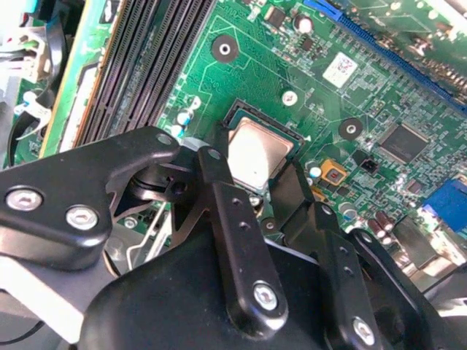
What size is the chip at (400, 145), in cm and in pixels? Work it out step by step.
Actual span ≈ 1.7 cm
Opposite edges: (392, 157), (412, 130)
Span in pixels = √((412 − 392)² + (157 − 130)²) = 34 px
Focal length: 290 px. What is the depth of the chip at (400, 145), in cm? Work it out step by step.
Distance from the camera = focal length × actual span ÷ span in pixels = 290 × 1.7 ÷ 34 = 14.5 cm
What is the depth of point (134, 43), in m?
0.127
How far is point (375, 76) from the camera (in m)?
0.136
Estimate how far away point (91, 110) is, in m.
0.143
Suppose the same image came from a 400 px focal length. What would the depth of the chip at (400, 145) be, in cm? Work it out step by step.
Distance from the camera = focal length × actual span ÷ span in pixels = 400 × 1.7 ÷ 34 = 20.0 cm
